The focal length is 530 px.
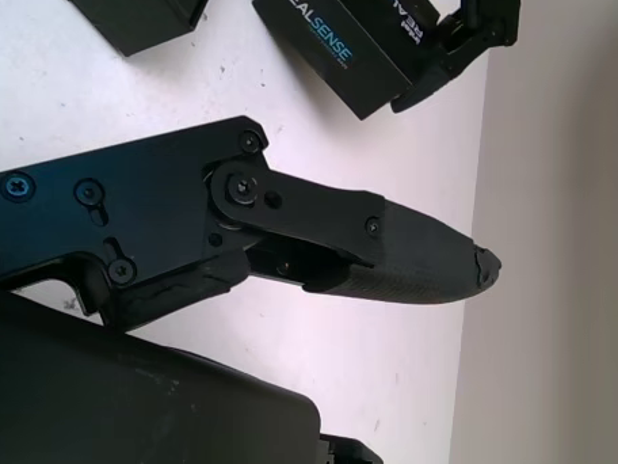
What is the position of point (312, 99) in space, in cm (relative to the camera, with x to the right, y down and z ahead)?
(0.2, -7.7, 31.7)

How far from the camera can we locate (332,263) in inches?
4.01

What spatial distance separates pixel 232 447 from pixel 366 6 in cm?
24.2

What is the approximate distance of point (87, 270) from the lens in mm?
77

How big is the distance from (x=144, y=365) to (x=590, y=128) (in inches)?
30.71

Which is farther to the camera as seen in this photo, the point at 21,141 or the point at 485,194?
the point at 485,194

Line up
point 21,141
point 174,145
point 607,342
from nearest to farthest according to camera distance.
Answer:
point 174,145 < point 21,141 < point 607,342

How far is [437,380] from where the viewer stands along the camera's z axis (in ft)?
1.51

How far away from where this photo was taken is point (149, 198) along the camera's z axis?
7.9cm

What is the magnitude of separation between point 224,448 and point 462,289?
2.54 inches

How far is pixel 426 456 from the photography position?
1.406 ft

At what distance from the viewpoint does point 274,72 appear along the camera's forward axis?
0.29 meters

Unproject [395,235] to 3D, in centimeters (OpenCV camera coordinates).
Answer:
(1.6, 0.1, 10.3)

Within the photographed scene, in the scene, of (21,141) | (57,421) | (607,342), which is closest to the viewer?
(57,421)

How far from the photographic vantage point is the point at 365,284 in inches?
4.06

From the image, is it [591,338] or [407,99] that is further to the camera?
[591,338]

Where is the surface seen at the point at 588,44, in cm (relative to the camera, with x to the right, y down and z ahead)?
(38.2, -25.6, 76.5)

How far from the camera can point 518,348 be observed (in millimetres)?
654

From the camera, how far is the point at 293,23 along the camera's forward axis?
274 mm

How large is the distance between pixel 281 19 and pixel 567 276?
1.763 ft

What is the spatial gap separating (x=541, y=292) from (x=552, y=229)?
0.08 meters

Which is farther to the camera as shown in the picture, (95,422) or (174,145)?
(174,145)

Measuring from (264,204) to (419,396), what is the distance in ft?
1.24
